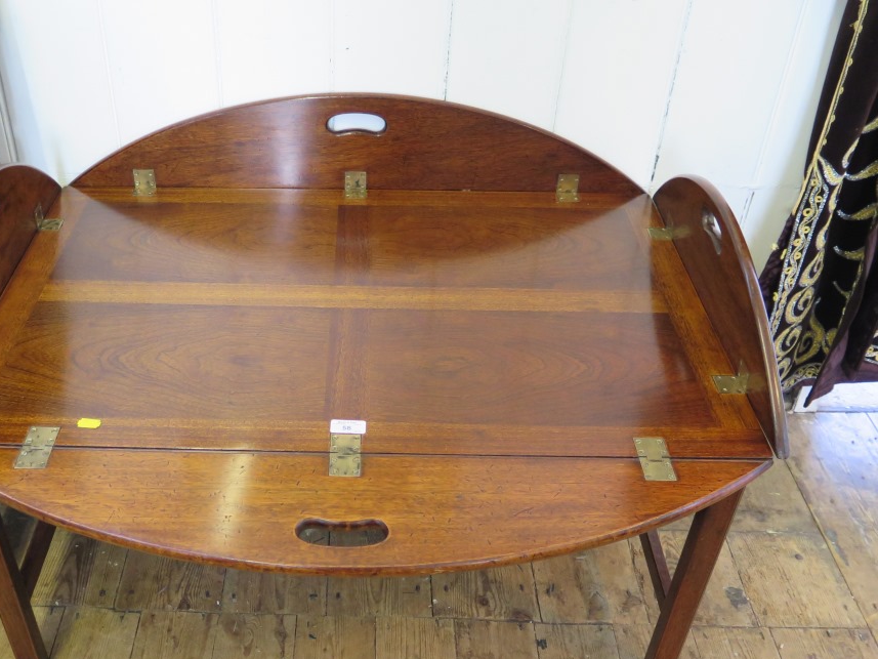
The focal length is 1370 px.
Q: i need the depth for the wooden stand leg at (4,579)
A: 1.61 meters.
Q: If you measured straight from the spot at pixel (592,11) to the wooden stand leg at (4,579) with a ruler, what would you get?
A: 1.01 meters.
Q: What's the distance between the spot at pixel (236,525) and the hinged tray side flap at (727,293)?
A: 0.61 meters.
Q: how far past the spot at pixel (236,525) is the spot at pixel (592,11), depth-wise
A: 0.39 meters.
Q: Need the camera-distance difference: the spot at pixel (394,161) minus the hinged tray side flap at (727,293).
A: 0.26 meters.
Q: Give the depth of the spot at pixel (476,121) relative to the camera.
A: 1.75 meters.
